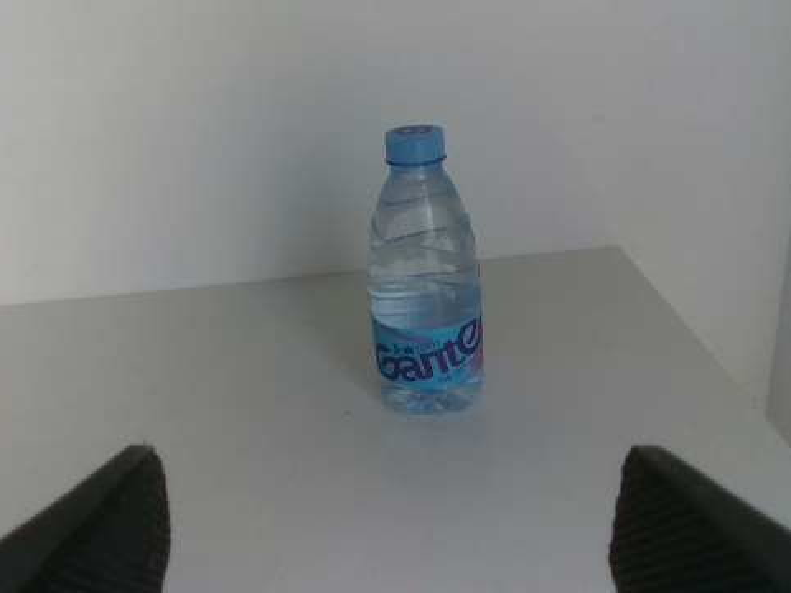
From this photo, how wide is the bottle at [425, 290]? 6.0 cm
What is the longest measurement of the bottle at [425, 290]? 16.2 cm
Tell me how far into the scene the bottle at [425, 290] sits, measured from the camera. 40.6 cm
